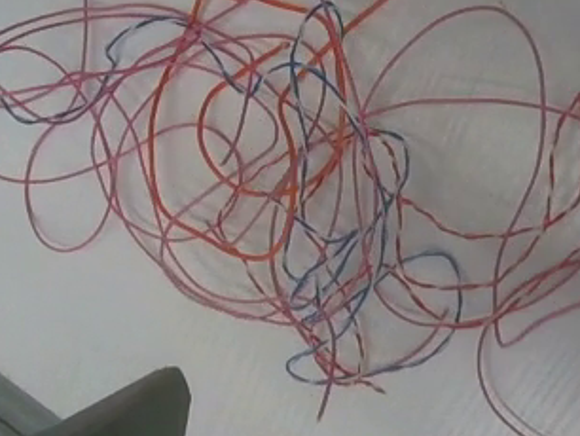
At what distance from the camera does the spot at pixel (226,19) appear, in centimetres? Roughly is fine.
28 cm
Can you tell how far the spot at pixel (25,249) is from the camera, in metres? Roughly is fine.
0.33 m
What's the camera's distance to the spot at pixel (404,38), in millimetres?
255 mm
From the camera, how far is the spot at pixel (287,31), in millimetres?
274 mm
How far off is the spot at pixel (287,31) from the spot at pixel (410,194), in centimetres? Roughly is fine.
7 cm
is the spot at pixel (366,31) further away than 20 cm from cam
yes
